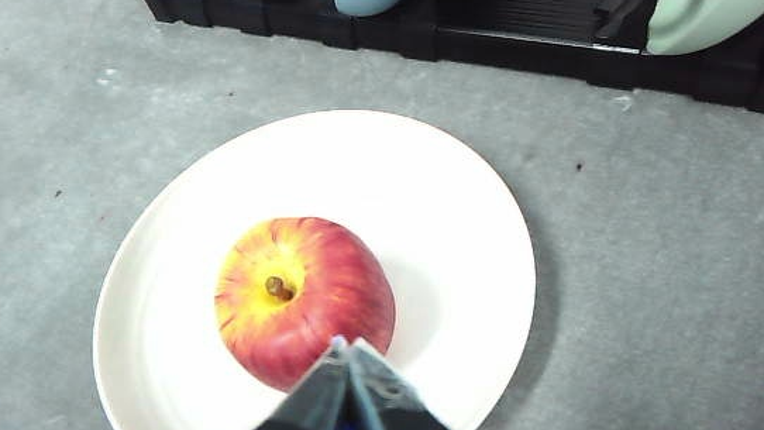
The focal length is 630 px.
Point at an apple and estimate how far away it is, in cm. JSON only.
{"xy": [302, 282], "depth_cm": 23.4}
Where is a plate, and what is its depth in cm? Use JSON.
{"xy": [440, 219], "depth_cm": 30.3}
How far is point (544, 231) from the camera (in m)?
0.30
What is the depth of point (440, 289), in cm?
28.9
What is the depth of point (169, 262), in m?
0.32
